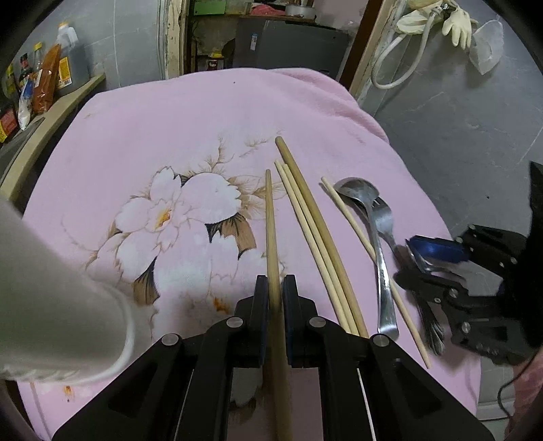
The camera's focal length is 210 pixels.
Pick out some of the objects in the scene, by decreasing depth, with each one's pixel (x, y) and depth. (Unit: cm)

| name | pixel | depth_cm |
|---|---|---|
| metal spoon | [360, 190] | 16.9 |
| metal fork | [434, 332] | 11.5 |

